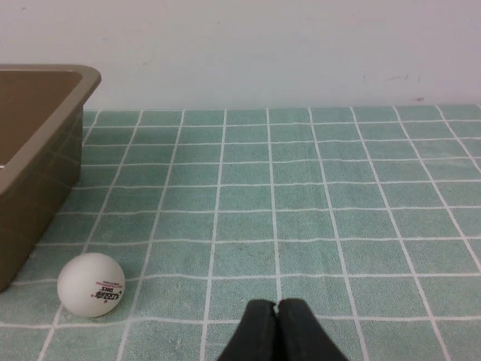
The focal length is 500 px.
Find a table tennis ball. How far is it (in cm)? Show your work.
Pixel: (90, 285)
Endpoints: (57, 285), (125, 285)
Span in pixels = 125 - 57 = 68 px
Physical span ~ 4.0 cm
Distance from the camera = focal length * physical span / span in pixels = 500 * 4.0 / 68 = 29.4 cm
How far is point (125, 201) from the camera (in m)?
0.427
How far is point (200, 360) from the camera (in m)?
0.294
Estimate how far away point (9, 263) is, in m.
0.342
